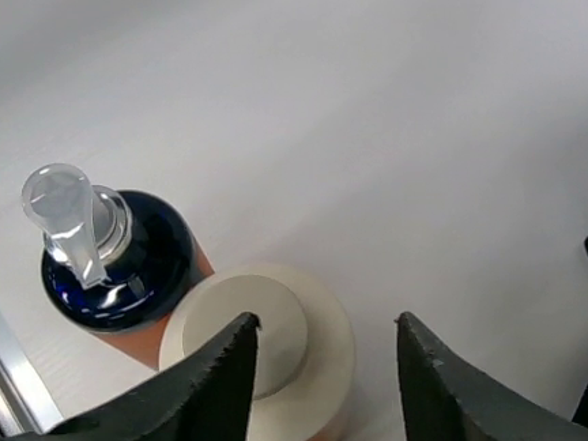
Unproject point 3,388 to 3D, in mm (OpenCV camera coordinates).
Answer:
(-167, 97, 314)

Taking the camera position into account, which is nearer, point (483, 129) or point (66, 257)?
point (66, 257)

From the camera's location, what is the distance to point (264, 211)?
0.353 m

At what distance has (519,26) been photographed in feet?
1.341

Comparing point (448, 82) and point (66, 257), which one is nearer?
point (66, 257)

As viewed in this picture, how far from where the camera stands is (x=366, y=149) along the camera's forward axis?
36.9 centimetres

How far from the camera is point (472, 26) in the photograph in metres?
0.412

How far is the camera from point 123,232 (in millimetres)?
178

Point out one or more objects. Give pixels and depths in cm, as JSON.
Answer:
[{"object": "beige cylinder", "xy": [264, 357], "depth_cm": 15.9}, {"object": "dark blue cap", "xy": [115, 263], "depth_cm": 17.9}]

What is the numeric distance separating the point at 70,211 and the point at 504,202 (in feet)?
0.900

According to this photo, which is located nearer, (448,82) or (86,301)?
(86,301)

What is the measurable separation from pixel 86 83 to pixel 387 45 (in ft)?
0.743

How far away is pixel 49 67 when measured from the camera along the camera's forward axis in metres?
0.422

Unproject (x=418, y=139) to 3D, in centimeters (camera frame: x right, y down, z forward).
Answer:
(8.7, -5.6, 36.9)

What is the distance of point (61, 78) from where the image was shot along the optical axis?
416 millimetres

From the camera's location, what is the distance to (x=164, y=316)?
0.194 metres

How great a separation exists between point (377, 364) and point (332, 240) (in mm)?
83

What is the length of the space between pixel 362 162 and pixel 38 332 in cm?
23.0
